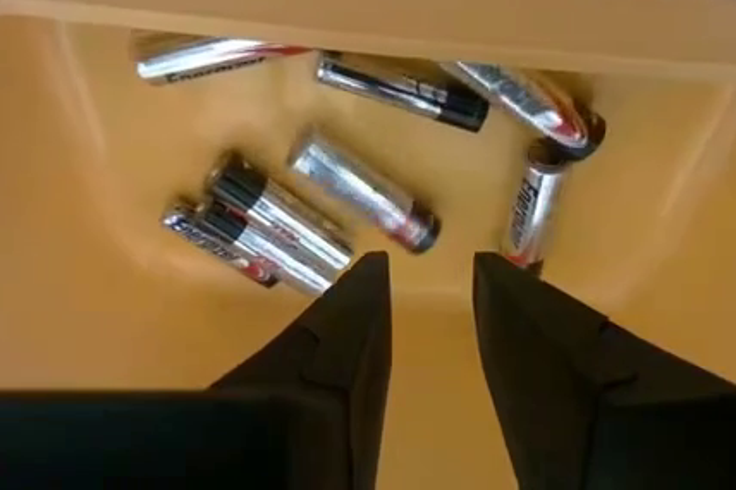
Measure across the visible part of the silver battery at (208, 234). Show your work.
Physical size ≈ 4.1 cm
Edge pixels: (168, 209), (277, 277)
Apparent size = √((277 - 168)² + (277 - 209)²) = 128 px
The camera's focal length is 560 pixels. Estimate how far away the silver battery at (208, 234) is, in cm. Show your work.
Depth = focal length · physical size / apparent size = 560 · 4.1 / 128 = 17.9 cm
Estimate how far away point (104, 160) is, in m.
0.17
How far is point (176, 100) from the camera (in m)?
0.15
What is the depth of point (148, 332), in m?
0.18
